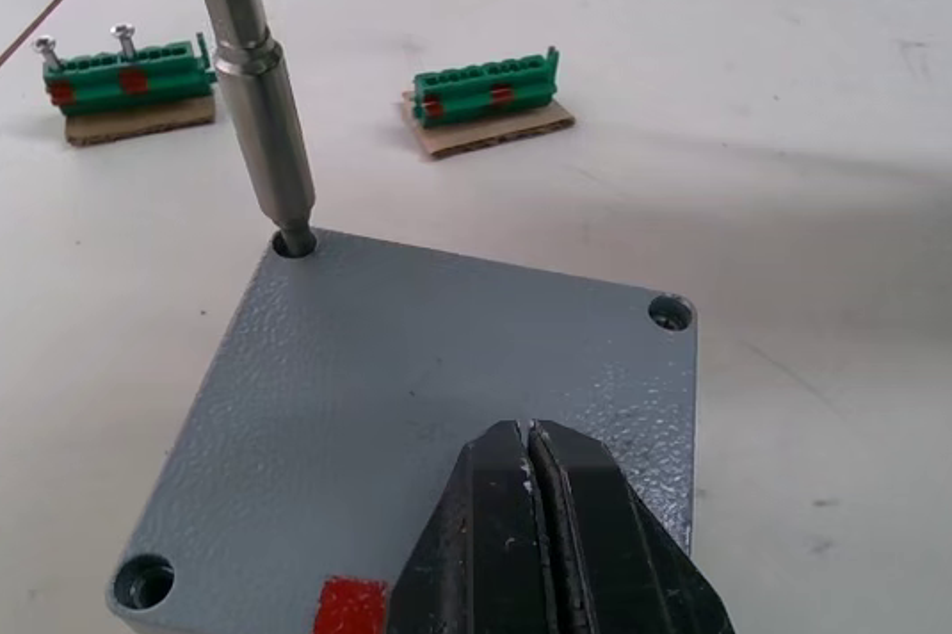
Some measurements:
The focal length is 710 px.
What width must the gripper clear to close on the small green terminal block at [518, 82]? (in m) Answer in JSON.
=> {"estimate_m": 0.015}
